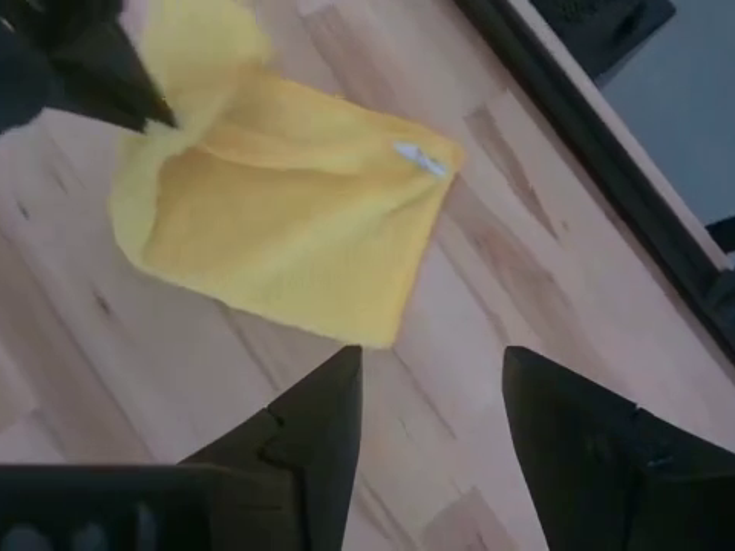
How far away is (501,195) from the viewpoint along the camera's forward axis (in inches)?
12.69

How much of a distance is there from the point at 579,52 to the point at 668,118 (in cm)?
78.5

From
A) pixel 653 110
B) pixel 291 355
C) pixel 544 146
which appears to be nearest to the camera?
pixel 291 355

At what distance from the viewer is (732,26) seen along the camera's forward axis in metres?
1.31

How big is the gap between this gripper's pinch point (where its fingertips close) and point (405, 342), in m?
0.20

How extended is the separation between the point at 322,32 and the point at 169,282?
0.19 m

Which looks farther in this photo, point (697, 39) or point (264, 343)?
point (697, 39)

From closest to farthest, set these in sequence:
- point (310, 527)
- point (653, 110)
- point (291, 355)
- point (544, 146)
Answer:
point (310, 527), point (291, 355), point (544, 146), point (653, 110)

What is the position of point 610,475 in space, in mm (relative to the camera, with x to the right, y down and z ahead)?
(31, 26, 62)

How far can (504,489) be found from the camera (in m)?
0.29

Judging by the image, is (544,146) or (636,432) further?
(544,146)

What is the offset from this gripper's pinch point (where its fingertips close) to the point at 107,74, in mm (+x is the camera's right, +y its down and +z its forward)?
(-117, -99, 90)

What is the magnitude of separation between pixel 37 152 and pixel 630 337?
1.275 feet

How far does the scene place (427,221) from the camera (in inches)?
12.47

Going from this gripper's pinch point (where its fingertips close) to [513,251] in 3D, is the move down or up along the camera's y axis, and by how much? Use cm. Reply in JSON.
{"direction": "up", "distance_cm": 3.5}

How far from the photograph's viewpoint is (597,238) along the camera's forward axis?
0.32 metres

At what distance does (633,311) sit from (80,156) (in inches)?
14.25

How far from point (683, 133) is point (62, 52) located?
4.712ft

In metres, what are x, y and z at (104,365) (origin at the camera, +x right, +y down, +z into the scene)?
(-0.153, 0.052, 0.293)

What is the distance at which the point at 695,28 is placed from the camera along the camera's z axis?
4.260 ft

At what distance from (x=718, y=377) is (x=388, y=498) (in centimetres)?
22.6

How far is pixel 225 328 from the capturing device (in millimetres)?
300

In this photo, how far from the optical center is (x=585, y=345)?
310 millimetres

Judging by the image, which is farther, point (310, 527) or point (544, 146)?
point (544, 146)

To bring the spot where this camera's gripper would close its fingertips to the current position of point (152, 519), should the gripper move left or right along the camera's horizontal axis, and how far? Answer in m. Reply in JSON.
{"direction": "left", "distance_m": 0.030}

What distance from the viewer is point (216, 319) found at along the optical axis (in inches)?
11.84

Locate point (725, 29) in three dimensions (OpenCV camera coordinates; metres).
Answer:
(0.971, -0.667, 1.303)
